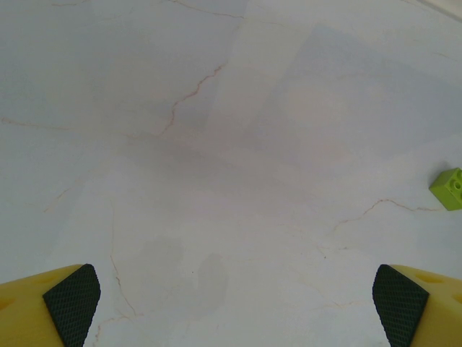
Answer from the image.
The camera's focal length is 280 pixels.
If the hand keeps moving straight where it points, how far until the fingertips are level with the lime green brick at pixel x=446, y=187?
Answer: 18.3 centimetres
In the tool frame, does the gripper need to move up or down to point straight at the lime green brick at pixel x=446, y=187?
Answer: down
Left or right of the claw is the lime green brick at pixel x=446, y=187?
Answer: right
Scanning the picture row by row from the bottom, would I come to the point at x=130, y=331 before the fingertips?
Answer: yes
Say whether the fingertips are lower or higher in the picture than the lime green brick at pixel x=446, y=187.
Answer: lower
